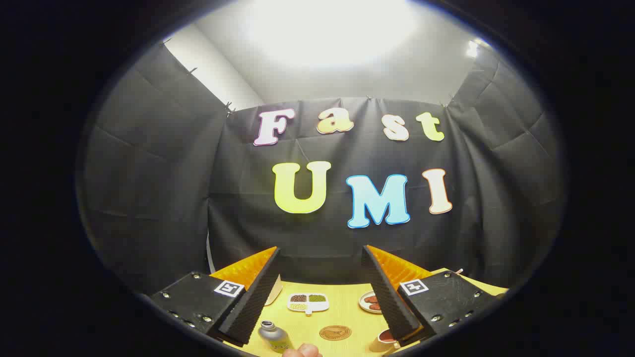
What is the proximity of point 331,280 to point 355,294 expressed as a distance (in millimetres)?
168

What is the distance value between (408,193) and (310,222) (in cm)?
53.5

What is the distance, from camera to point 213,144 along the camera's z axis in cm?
90.0

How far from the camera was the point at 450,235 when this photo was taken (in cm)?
68.9

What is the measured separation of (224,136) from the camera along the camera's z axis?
959 millimetres

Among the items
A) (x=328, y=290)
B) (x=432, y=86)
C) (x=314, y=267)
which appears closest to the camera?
(x=328, y=290)

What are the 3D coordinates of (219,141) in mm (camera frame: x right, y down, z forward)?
(-734, -353, 948)

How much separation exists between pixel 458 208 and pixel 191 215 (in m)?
1.550

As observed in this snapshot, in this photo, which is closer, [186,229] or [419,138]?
[186,229]

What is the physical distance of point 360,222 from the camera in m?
0.753

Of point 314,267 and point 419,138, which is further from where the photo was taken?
point 419,138

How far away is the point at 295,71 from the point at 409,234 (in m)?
2.415

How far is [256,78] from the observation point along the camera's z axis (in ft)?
5.701

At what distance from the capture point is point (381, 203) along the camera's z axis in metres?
0.775

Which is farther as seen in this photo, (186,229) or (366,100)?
(366,100)

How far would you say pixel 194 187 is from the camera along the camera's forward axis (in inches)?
28.39

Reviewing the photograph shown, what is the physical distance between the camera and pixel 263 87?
76.37 inches

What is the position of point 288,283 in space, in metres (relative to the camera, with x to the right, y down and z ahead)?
(-0.167, 0.557, 0.645)

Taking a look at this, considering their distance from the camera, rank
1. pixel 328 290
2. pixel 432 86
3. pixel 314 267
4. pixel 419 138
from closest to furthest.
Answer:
pixel 328 290
pixel 314 267
pixel 419 138
pixel 432 86

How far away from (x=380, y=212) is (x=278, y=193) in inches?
20.66

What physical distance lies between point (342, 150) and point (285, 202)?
1.452 ft

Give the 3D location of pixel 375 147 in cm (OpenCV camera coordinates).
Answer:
(30.4, -24.5, 87.1)

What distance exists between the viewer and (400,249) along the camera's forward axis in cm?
70.0
